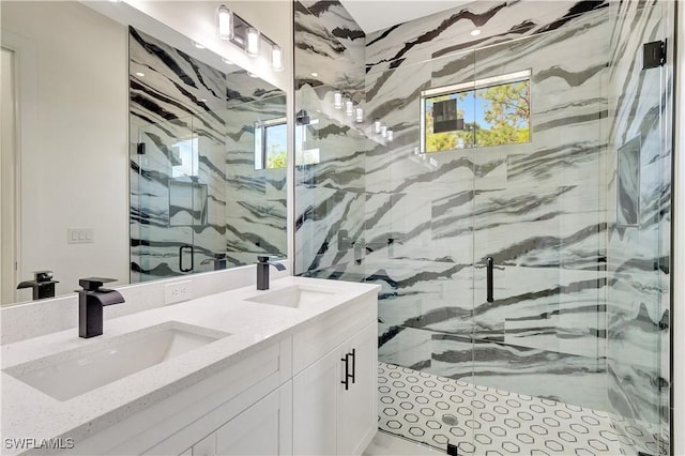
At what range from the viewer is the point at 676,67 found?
1.30 meters

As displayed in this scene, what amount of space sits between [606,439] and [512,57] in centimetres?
257

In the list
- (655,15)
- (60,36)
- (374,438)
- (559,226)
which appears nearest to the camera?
(60,36)

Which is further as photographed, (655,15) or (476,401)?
(476,401)

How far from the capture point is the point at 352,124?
112 inches

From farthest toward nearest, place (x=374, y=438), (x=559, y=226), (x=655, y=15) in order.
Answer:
(x=559, y=226) → (x=374, y=438) → (x=655, y=15)

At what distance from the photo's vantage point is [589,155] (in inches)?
89.4

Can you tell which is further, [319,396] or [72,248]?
[319,396]

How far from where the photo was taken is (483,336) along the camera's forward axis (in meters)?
2.54

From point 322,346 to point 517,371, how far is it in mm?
1849

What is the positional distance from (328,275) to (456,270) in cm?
103

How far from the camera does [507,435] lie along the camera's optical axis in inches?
77.6

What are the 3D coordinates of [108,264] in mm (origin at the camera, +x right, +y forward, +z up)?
(-852, 1192, -134)

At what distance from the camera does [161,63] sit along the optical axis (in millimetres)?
1384

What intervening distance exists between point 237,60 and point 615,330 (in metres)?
2.76

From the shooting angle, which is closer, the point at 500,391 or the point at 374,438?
the point at 374,438

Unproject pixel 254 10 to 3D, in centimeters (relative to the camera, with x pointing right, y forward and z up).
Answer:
(-50, 185, 123)

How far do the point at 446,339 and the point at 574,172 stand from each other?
5.06 ft

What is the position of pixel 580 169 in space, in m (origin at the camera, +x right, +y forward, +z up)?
(1.67, 2.30, 0.41)

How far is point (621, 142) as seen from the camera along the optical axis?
1.96 meters

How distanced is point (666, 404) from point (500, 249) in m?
1.27

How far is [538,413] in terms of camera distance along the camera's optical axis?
7.21 feet

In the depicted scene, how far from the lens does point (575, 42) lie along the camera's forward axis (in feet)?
7.55
